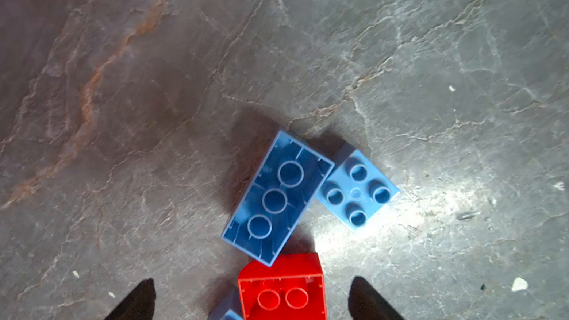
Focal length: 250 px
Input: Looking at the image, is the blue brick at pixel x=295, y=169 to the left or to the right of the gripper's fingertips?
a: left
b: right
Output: b
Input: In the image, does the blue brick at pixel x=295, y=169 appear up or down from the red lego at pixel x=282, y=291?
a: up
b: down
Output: a
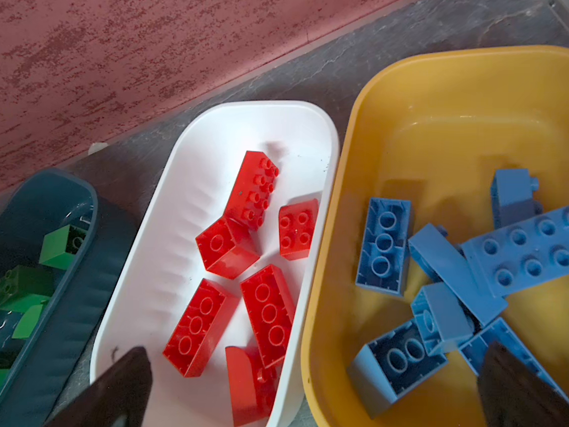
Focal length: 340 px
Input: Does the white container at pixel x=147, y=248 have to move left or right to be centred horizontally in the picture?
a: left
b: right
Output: b
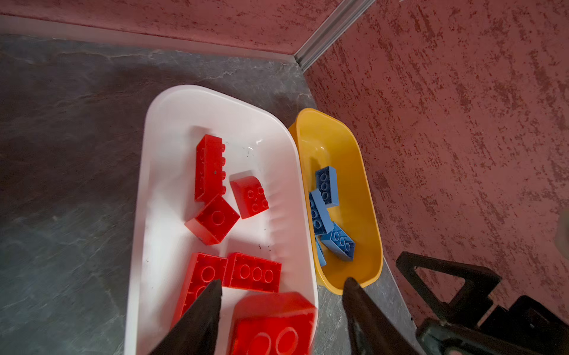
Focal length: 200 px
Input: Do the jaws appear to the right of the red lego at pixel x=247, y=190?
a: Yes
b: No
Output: a
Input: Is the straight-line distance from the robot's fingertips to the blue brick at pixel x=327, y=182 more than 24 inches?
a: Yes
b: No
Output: b
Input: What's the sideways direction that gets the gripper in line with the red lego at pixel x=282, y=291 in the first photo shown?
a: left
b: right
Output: b
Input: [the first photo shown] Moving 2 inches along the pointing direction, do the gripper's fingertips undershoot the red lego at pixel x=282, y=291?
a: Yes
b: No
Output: b
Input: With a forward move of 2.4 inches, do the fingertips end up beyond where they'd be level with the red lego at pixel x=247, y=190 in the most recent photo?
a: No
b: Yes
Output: a
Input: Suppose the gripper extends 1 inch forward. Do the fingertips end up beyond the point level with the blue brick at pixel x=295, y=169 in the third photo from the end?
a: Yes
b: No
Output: b
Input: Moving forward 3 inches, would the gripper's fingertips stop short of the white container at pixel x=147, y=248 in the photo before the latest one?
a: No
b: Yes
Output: b
